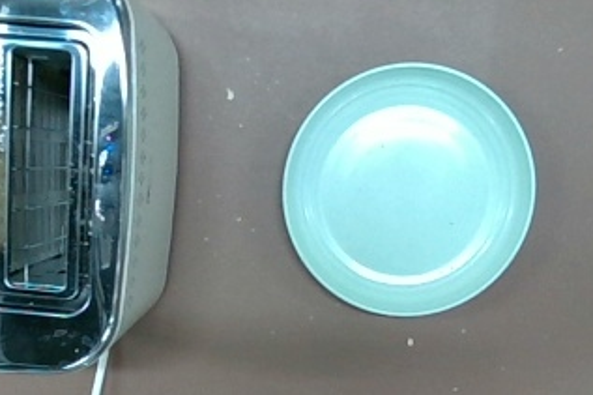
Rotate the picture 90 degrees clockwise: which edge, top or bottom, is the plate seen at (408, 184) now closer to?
bottom

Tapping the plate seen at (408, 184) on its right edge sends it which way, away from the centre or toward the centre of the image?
toward the centre

